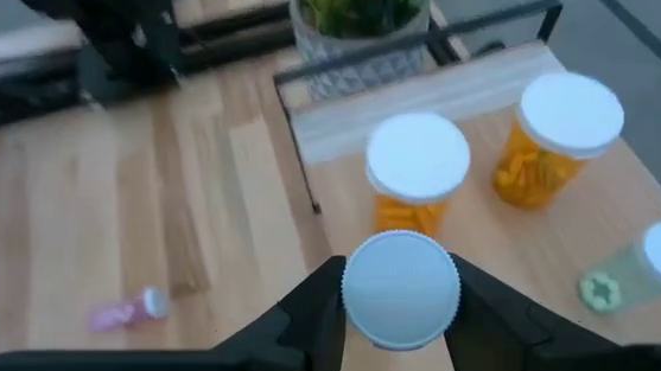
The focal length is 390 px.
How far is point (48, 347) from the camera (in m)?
0.345
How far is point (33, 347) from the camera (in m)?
0.346
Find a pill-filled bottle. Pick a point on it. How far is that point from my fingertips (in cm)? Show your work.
Where the fingertips would meet: pixel (395, 269), depth: about 10.9 cm
Pill-filled bottle: pixel (570, 113), depth: about 16.8 cm
Forward = object depth - fingertip depth = 16.8 - 10.9 = 5.9 cm
Right of the fingertips: about 8.2 cm
Down from the fingertips: about -5.8 cm
Total distance = sqrt(forward^2 + right^2 + down^2) = sqrt(5.9^2 + 8.2^2 + (-5.8)^2) = 11.6 cm
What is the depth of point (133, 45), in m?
0.439
